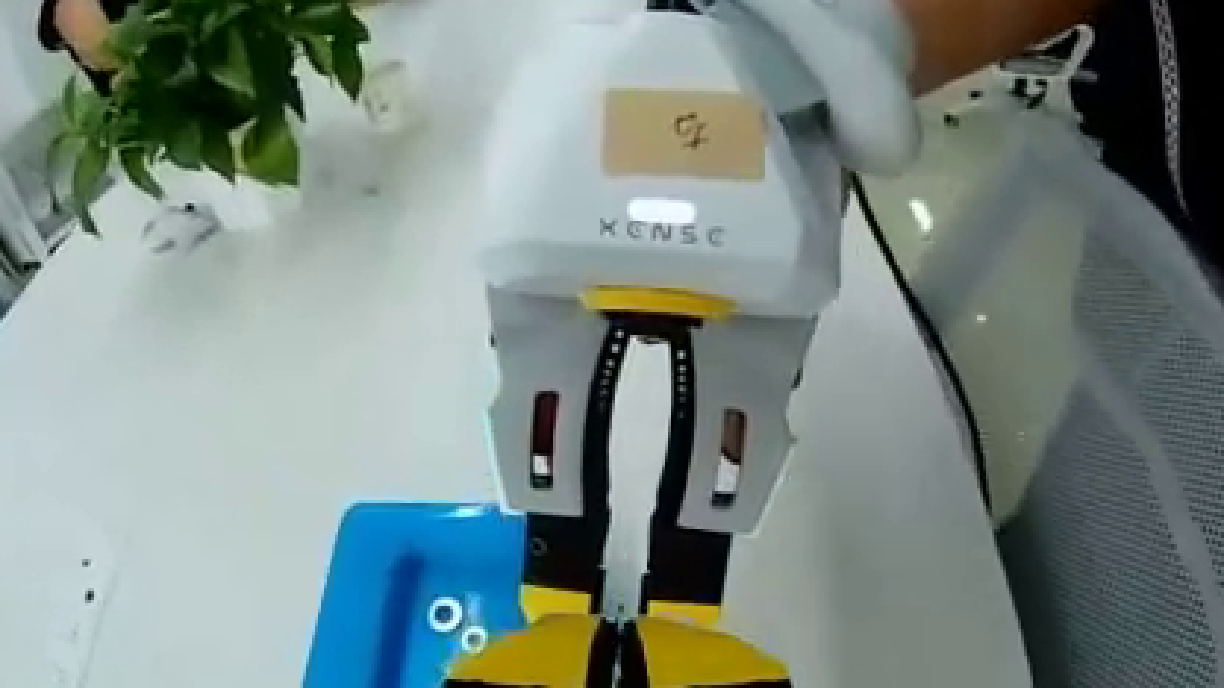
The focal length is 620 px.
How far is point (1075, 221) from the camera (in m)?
0.293
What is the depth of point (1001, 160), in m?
0.335
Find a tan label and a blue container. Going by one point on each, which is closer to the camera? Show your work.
Tan label: at (663, 130), depth ~ 9.5 cm
Blue container: at (407, 557), depth ~ 31.1 cm
Compare the depths: 9.5 < 31.1
Answer: tan label
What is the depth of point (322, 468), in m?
0.373
